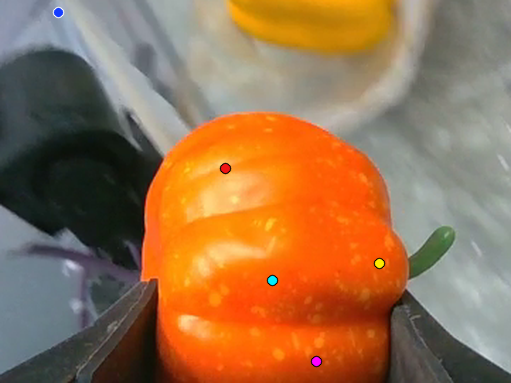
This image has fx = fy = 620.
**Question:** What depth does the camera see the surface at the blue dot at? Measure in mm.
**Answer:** 573 mm from the camera.

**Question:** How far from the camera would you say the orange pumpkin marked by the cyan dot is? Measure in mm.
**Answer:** Maybe 114 mm.

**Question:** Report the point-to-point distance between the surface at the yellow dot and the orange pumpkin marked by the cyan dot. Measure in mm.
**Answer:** Around 23 mm.

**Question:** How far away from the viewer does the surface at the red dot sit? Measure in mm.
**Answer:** 130 mm.

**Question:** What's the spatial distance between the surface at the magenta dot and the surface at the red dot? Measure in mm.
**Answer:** 44 mm or so.

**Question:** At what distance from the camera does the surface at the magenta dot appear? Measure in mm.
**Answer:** Close to 114 mm.

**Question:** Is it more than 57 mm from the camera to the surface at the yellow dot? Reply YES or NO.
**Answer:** YES

